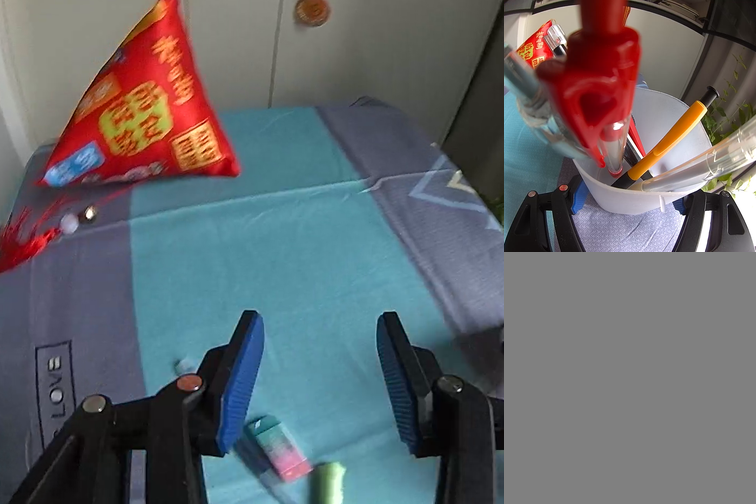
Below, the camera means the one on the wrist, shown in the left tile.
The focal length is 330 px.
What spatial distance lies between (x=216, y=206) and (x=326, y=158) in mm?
149

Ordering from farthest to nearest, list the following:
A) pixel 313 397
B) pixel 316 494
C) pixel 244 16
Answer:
pixel 244 16 → pixel 313 397 → pixel 316 494

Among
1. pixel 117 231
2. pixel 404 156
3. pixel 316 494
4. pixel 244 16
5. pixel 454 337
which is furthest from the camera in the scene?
pixel 244 16

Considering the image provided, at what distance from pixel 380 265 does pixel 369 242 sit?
27 mm

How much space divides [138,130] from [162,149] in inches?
1.25

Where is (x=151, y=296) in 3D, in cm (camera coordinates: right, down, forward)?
(-8.5, 3.7, 26.6)

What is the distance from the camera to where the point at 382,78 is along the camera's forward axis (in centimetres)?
62.8

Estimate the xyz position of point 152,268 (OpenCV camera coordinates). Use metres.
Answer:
(-0.088, 0.015, 0.282)

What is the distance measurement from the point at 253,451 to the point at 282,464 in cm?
2.2

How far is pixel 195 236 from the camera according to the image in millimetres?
302

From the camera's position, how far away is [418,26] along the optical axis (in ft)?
1.709

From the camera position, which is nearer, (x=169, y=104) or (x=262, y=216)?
(x=169, y=104)

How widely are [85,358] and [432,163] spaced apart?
0.440m

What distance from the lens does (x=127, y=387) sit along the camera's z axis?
8.68 inches

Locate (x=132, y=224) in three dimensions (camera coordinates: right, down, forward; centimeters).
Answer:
(-11.8, -2.5, 30.9)

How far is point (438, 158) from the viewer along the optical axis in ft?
1.245

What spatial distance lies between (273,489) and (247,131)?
0.381 meters

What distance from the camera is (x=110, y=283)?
0.272 metres

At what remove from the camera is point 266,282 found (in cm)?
27.5

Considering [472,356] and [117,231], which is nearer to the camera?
[472,356]

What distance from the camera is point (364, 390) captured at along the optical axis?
21.8cm

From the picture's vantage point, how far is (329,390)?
0.719ft
